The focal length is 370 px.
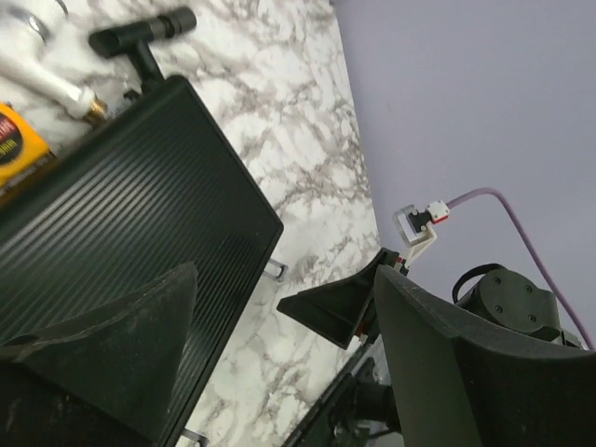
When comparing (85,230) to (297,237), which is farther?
(297,237)

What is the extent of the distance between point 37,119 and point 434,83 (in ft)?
2.381

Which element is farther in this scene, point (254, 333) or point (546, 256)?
point (546, 256)

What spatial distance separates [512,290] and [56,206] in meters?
0.348

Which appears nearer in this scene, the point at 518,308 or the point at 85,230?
the point at 85,230

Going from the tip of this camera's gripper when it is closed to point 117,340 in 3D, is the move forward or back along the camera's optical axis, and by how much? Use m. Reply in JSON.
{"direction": "back", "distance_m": 0.064}

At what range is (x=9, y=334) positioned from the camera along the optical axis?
202 mm

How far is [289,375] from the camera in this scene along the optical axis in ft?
1.705

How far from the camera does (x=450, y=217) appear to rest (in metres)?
0.810

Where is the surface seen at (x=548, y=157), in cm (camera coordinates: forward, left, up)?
(69.6, -47.9, 13.5)

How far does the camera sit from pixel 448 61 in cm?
74.8

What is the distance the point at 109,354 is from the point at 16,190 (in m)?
0.201

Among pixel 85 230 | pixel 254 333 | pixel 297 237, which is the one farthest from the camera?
pixel 297 237

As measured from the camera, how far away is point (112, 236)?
25.8 centimetres

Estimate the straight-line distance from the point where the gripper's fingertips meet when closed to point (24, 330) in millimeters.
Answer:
168

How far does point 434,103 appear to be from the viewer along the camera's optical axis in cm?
77.7

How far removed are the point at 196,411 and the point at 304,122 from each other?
1.558ft

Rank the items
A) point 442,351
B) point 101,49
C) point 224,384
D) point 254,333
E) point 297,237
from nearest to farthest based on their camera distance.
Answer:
point 442,351 → point 101,49 → point 224,384 → point 254,333 → point 297,237

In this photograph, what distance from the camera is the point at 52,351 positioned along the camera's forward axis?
0.210ft

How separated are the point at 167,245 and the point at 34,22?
7.42 inches

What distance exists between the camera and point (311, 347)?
0.577 meters

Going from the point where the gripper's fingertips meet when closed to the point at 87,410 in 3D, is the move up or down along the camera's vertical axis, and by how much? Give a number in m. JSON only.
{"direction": "down", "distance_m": 0.018}

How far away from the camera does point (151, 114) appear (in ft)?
0.976

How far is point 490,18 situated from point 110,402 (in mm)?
863

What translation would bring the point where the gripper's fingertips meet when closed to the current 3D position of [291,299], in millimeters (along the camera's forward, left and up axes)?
(212, 3, -52)

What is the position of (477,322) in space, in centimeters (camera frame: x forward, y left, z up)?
(8.7, -4.3, -2.3)

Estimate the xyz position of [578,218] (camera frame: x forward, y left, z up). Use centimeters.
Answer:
(69.0, -53.2, 1.8)
